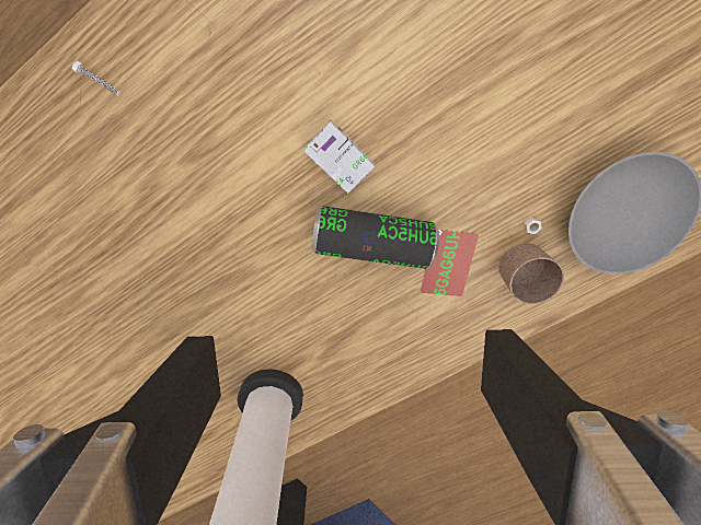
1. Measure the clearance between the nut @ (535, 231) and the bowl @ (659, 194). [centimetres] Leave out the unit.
2.8
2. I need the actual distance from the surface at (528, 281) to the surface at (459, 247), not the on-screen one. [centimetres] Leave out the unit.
10.1
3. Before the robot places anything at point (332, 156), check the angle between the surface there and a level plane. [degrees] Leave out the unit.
0
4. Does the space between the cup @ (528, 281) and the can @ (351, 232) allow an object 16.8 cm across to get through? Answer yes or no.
No
